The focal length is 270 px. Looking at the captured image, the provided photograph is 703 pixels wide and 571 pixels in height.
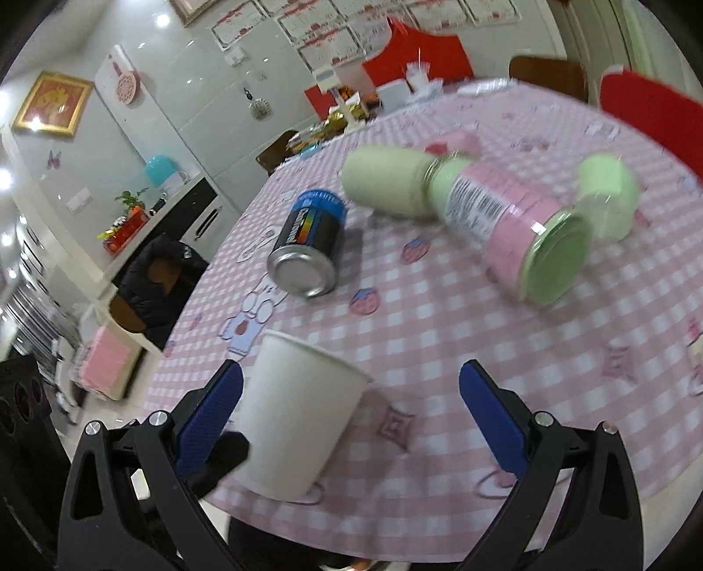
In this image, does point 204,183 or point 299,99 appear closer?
point 299,99

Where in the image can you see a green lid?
(608, 193)

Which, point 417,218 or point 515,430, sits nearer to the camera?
point 515,430

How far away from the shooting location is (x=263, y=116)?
1132 millimetres

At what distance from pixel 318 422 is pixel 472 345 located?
4.14 inches

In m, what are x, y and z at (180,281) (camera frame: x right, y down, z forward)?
(-0.724, -0.025, 1.001)

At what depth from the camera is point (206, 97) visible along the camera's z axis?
1025 mm

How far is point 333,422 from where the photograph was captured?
0.421 feet

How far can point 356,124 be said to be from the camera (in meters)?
0.730

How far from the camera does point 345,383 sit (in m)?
0.131

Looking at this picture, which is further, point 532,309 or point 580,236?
point 532,309

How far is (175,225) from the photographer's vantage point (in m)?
1.126

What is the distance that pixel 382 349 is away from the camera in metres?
0.190

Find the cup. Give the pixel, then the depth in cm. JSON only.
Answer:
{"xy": [299, 413], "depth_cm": 12.0}

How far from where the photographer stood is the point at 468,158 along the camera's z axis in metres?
0.188

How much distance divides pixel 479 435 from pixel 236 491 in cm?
18.0

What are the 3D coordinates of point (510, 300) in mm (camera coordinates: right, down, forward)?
(111, 9, 164)

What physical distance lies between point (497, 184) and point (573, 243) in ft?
0.200

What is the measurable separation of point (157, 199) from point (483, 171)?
5.559ft
